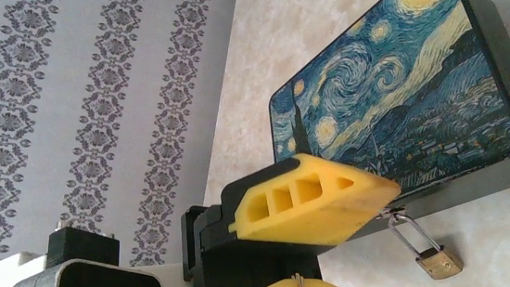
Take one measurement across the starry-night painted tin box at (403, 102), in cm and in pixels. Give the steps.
Physical size ≈ 19.4 cm
Endpoints: (343, 33), (484, 194)
Size in pixels = √((484 - 343)² + (194 - 33)²) = 214 px
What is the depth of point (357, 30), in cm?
34.2
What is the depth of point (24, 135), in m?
0.613
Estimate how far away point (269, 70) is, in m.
0.623
